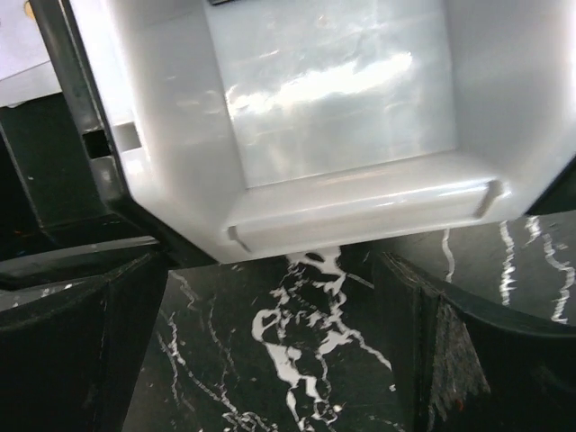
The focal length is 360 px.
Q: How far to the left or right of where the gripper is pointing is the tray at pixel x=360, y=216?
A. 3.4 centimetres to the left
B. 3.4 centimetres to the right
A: B
